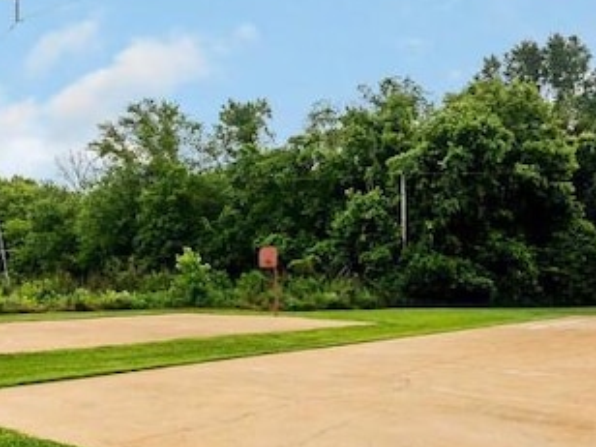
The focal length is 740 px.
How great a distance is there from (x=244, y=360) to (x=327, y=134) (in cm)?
2360

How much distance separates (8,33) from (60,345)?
1474 cm

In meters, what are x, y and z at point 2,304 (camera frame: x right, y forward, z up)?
(-6.82, 16.72, -1.88)

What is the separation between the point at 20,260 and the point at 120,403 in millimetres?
33573

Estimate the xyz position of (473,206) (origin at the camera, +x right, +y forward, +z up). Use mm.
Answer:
(5914, 25682, 565)

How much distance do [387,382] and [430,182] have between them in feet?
63.2

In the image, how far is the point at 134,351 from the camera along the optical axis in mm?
8672

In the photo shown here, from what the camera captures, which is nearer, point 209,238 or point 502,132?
point 502,132

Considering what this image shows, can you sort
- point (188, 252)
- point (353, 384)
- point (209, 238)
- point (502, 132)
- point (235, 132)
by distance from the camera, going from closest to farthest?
point (353, 384) → point (188, 252) → point (502, 132) → point (209, 238) → point (235, 132)

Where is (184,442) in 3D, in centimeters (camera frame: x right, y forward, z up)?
(-67, 432, -130)

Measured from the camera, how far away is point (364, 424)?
16.0 feet

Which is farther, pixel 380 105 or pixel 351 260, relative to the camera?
pixel 380 105

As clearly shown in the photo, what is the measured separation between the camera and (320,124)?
32518 millimetres

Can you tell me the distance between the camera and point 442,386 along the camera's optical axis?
652 centimetres

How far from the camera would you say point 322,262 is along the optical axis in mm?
26901

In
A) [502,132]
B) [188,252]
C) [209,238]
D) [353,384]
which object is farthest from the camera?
[209,238]

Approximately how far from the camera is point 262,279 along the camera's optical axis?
20797mm

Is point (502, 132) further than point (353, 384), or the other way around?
point (502, 132)

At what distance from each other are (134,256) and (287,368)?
80.7 feet

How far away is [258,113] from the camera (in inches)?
1509

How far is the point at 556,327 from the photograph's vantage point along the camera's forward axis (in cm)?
1378

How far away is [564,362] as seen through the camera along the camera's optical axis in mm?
8336

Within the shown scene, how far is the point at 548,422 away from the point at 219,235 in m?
26.2
